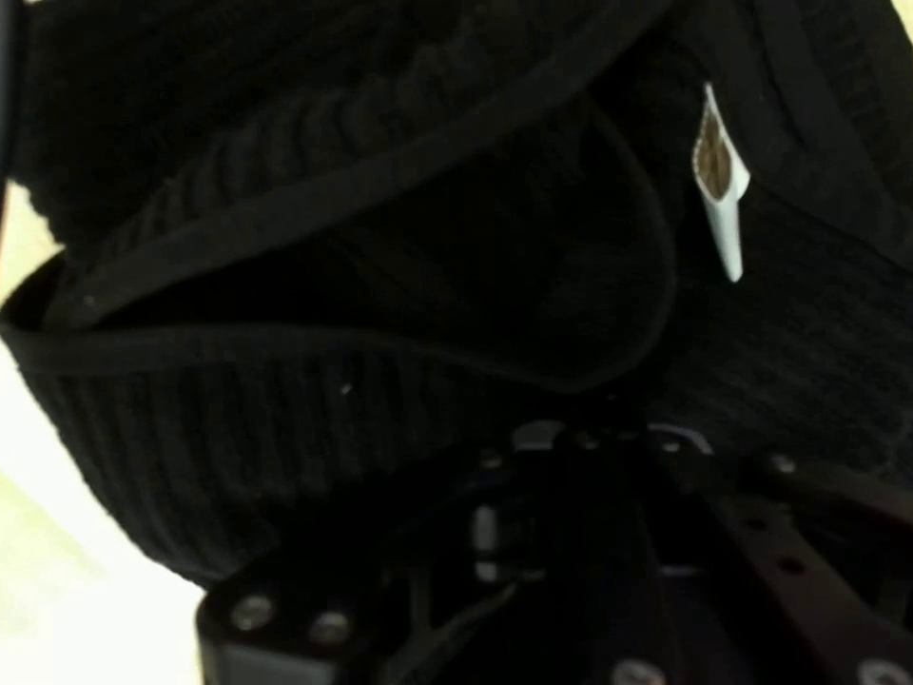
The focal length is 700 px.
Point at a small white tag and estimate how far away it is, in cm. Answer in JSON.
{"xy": [719, 169], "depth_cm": 15.4}
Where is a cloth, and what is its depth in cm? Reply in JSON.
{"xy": [364, 188], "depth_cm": 12.1}
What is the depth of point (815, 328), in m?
0.15
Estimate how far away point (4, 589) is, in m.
0.18
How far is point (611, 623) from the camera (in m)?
0.07
